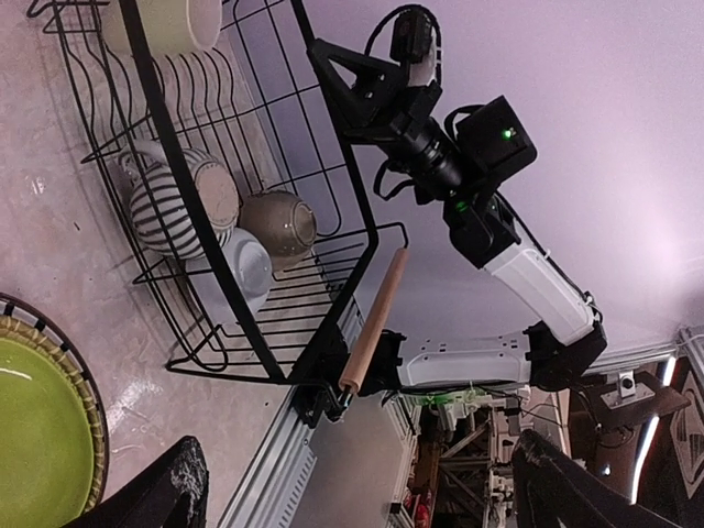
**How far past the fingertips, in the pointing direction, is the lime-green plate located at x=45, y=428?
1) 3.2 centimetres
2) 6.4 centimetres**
2)

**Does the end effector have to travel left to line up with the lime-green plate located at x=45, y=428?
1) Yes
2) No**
1)

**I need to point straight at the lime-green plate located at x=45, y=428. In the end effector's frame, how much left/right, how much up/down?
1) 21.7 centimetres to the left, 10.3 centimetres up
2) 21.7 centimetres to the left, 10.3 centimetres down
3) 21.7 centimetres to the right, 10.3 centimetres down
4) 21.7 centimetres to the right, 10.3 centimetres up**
2)

